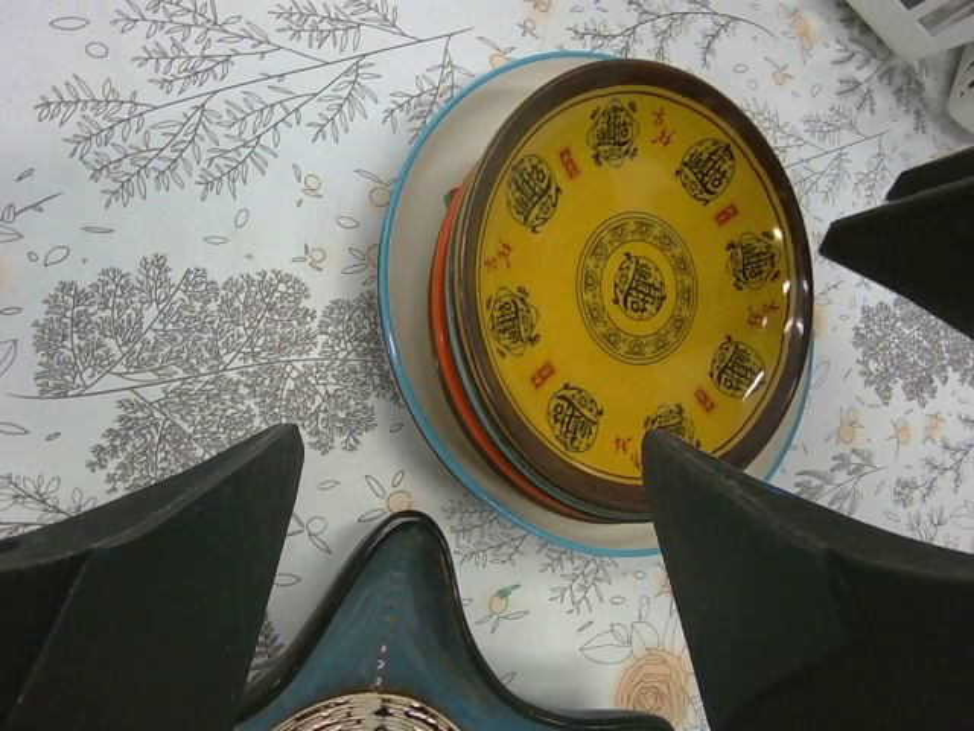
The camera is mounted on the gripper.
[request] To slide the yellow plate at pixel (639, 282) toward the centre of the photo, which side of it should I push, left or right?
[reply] right
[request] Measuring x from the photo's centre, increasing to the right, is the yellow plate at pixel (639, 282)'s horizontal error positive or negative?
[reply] positive
